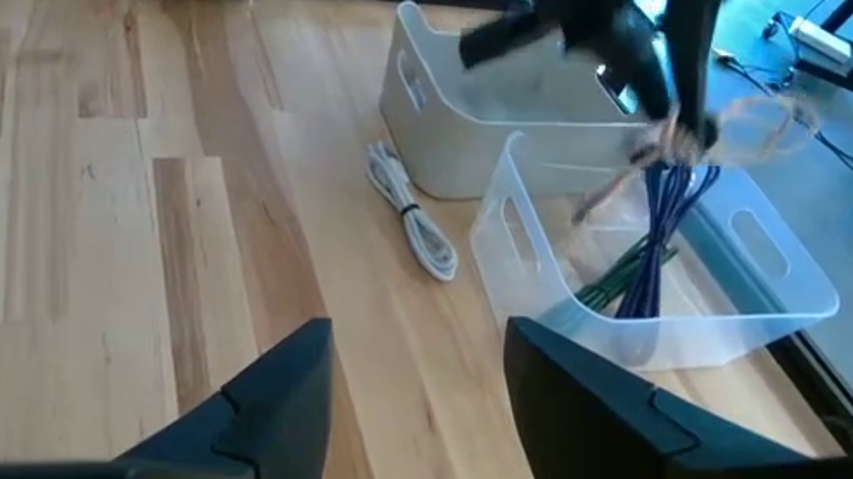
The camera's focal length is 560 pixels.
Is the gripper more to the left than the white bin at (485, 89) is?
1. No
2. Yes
2. Yes
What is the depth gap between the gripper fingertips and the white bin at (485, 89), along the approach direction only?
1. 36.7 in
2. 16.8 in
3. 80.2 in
2. 16.8 in
